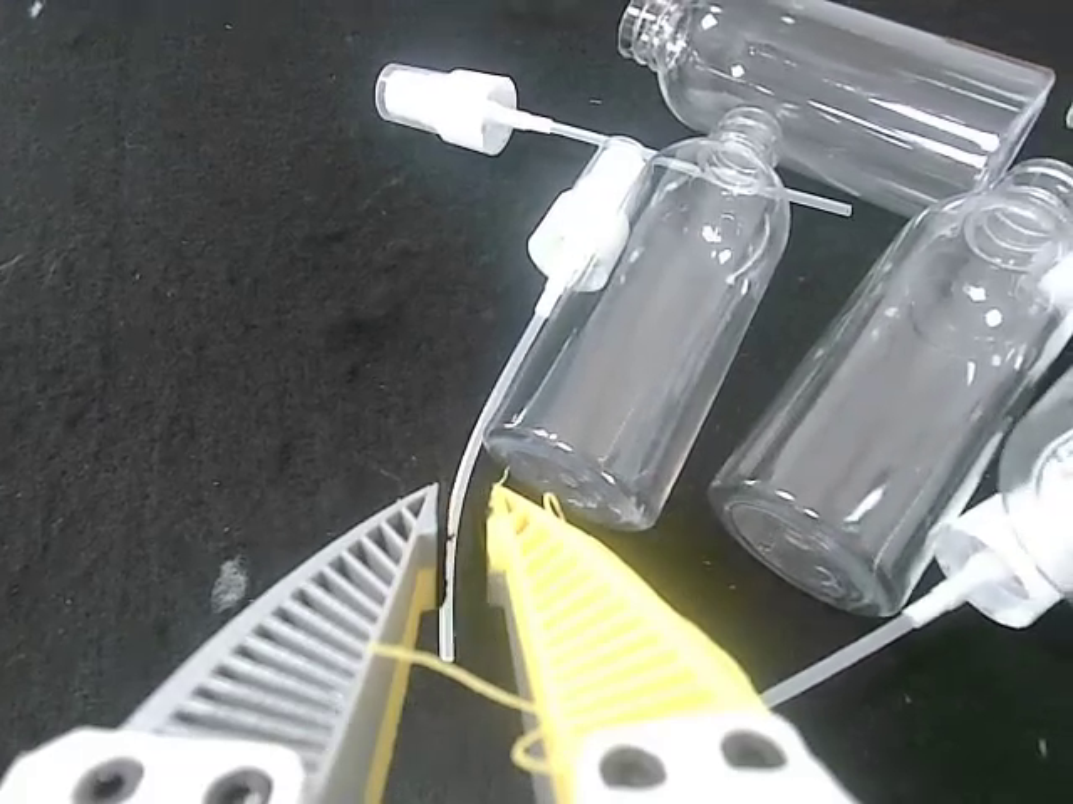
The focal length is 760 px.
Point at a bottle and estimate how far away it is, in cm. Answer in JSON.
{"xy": [899, 116], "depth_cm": 19.0}
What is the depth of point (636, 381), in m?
0.167
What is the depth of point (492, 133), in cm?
24.1
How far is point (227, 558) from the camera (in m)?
0.196
